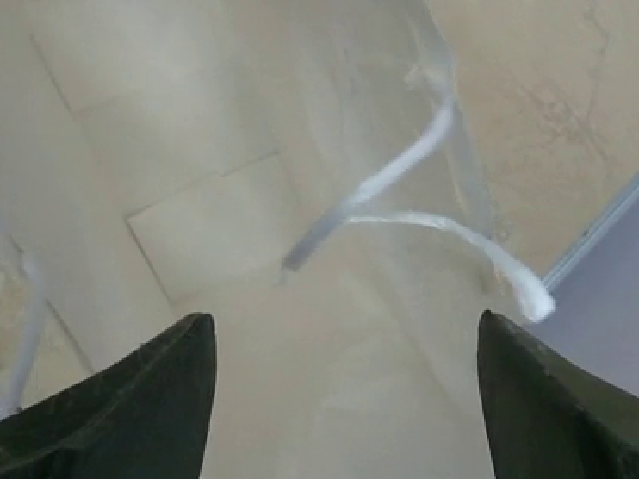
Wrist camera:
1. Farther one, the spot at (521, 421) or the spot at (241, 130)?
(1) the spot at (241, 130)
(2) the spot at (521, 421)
(1)
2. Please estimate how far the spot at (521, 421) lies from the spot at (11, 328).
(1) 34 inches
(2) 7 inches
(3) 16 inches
(3)
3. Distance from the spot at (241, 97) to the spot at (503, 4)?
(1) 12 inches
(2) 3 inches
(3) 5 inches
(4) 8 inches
(4)
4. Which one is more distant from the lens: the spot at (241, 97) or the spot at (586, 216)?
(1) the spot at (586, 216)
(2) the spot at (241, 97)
(1)
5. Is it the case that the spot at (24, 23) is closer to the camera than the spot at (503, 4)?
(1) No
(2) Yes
(2)
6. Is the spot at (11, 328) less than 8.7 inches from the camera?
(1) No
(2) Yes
(1)
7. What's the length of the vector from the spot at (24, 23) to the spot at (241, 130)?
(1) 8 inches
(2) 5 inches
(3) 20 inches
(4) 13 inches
(2)
